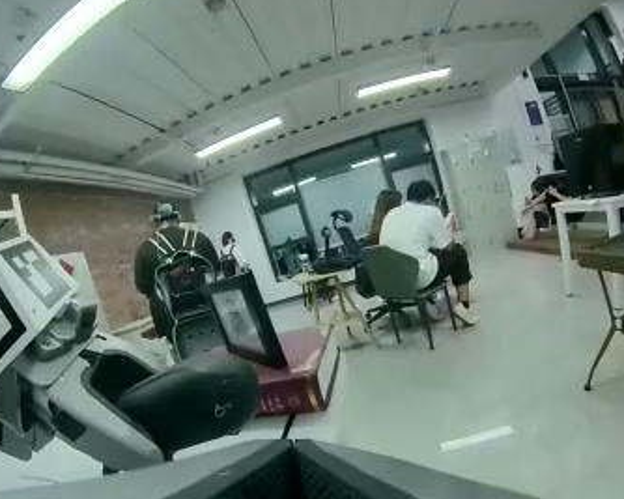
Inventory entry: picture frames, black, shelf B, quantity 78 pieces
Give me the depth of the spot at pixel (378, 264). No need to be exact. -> 1.9 meters
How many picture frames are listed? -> 78 pieces
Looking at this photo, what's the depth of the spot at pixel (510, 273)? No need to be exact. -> 2.9 meters
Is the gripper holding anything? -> No held object is clearly visible in the gripper.
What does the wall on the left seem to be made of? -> Reddish-brown brick
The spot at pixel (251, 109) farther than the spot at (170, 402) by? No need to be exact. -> 3.2 meters
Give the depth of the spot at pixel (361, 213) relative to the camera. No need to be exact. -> 4.4 meters
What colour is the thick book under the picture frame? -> The thick book is dark red.
